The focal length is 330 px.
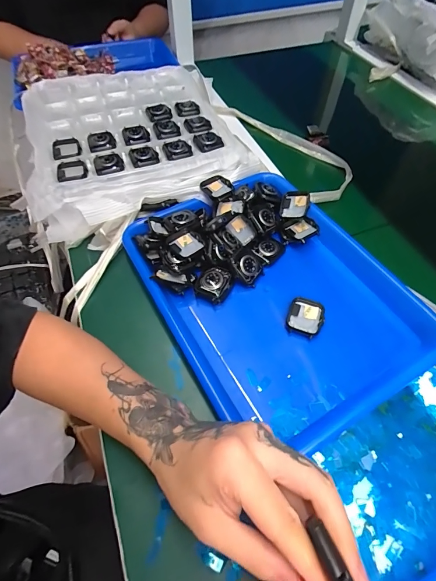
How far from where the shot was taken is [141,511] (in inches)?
10.94

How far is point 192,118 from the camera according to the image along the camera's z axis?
0.521 meters

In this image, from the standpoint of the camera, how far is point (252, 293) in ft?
1.304

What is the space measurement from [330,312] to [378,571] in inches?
9.05

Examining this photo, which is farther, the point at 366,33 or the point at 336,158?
the point at 366,33

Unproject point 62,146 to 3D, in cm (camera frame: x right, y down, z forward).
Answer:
(-22.7, -21.0, 47.5)

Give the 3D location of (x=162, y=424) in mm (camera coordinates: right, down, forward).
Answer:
(-41, 100, 246)

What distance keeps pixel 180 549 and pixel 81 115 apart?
0.594m

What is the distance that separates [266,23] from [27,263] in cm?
130.7

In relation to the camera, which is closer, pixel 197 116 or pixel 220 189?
pixel 220 189

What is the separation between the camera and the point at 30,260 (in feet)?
3.451

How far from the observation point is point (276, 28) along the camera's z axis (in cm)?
133.9

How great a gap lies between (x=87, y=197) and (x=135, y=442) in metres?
0.317

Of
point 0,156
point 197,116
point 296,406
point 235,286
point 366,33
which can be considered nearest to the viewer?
point 296,406

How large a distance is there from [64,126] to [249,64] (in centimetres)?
52.7

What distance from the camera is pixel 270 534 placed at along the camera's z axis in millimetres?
172

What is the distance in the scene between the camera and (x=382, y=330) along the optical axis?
0.356 m

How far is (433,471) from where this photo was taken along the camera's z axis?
0.949 feet

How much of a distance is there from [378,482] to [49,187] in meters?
0.484

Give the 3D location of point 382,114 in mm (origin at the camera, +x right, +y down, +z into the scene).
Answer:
(409, -438, 801)

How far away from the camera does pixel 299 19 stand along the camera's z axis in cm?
132.9

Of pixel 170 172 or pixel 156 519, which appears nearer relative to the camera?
pixel 156 519

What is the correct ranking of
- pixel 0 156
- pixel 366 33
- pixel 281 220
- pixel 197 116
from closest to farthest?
pixel 281 220 → pixel 197 116 → pixel 366 33 → pixel 0 156
